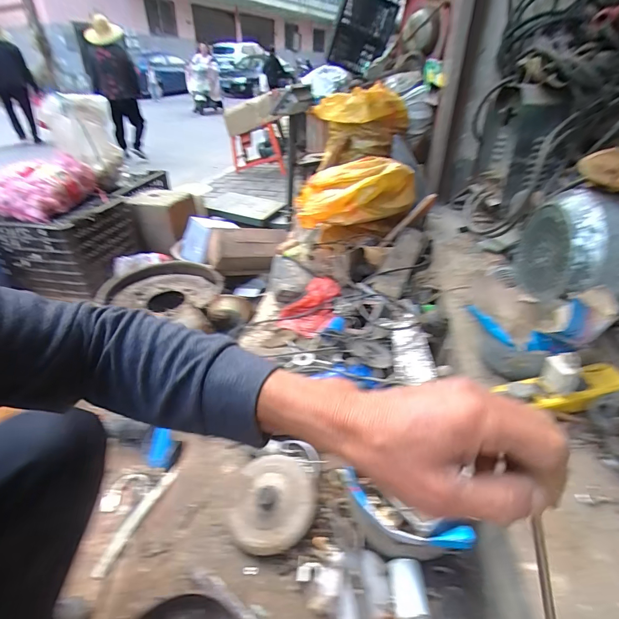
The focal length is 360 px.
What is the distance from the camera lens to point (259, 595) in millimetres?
504

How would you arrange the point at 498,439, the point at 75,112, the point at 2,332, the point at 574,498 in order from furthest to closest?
the point at 75,112 → the point at 574,498 → the point at 2,332 → the point at 498,439

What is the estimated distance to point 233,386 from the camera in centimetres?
26.9

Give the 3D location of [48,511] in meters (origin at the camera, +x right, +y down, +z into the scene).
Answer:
(-0.270, 0.208, 0.374)

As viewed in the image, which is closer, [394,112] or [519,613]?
[519,613]

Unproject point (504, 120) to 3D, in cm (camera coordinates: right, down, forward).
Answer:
(60.6, -58.8, 112.4)

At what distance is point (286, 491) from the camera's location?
1.914 feet

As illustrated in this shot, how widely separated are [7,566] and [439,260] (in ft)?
3.458

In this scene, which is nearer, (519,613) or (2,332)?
(2,332)

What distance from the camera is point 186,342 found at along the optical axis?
29.3 centimetres

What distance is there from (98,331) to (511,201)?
1.144 metres

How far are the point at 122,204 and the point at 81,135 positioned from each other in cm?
43.4

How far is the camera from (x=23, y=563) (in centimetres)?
38.0

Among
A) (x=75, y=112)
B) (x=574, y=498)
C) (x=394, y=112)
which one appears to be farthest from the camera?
(x=75, y=112)

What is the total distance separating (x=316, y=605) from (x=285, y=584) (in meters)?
0.052

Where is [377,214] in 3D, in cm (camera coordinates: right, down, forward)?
(20.6, -29.1, 110.2)

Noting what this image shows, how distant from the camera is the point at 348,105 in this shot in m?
1.317

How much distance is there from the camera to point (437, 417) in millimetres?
211

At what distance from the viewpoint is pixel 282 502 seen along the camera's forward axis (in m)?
0.572

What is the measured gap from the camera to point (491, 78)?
121.5cm

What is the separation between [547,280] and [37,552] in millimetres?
897

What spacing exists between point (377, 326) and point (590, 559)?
52.1 centimetres
